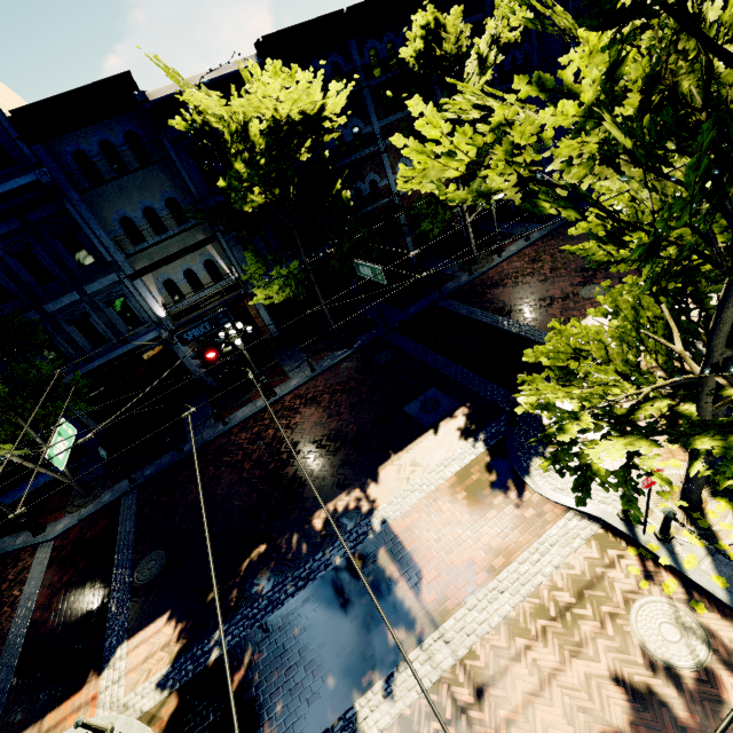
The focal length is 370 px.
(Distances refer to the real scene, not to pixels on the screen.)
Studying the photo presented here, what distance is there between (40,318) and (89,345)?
1.89 m

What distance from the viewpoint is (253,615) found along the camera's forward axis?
28.3ft

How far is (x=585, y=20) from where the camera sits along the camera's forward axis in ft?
9.73

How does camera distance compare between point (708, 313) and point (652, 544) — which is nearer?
point (708, 313)

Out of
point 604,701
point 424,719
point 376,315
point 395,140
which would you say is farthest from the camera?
point 376,315

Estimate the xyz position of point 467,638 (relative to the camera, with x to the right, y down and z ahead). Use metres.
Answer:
(1.90, 5.11, 6.88)

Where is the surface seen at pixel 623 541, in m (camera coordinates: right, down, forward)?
(5.10, 3.46, 7.27)

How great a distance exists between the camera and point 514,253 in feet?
62.2

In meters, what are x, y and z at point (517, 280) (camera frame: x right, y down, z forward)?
(6.94, -3.99, 16.89)

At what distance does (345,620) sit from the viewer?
7867 millimetres

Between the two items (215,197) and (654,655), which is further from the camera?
(215,197)

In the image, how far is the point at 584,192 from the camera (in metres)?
3.66

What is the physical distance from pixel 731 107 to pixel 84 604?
1669 cm

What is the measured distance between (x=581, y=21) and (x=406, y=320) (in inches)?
563

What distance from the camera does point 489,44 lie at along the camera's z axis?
14.1 metres

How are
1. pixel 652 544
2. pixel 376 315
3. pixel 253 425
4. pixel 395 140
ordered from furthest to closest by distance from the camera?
pixel 376 315 > pixel 253 425 > pixel 652 544 > pixel 395 140

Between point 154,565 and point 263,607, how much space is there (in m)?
4.44

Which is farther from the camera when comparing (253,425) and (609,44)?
(253,425)

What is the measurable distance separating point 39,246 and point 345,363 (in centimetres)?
1279

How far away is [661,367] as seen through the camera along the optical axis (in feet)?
20.0

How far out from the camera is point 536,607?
6902mm

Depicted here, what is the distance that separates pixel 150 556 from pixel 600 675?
11.7 metres

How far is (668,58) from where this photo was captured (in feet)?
13.3
